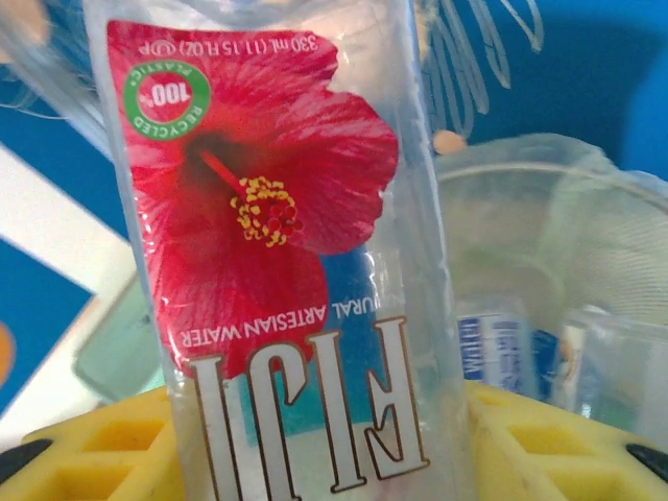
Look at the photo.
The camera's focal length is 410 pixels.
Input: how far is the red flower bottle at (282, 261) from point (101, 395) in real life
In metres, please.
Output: About 0.690m
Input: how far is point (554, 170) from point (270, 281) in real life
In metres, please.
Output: About 0.253m
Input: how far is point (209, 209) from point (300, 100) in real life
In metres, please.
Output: About 0.023m
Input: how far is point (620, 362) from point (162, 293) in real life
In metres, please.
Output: About 0.299m
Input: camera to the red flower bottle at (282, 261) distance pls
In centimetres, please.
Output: About 6.6cm
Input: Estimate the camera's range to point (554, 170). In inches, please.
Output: About 10.2in
